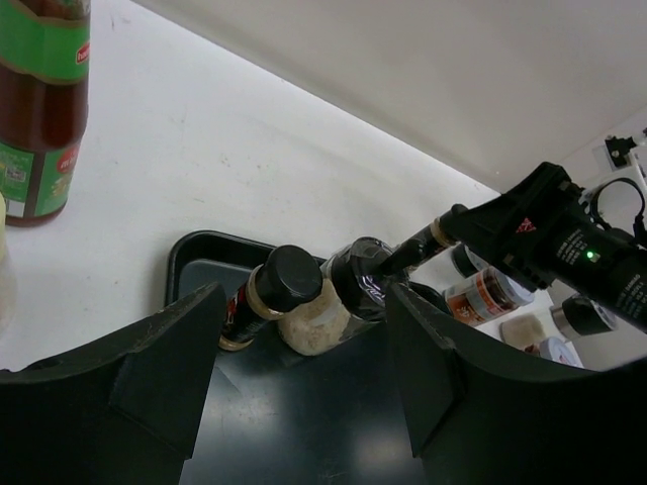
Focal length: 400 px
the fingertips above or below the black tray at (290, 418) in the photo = Above
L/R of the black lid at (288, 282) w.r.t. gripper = Left
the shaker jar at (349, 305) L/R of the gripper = Right
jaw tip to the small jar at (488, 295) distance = 15 in
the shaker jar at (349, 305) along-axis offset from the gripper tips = 3 in
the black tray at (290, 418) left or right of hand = Left
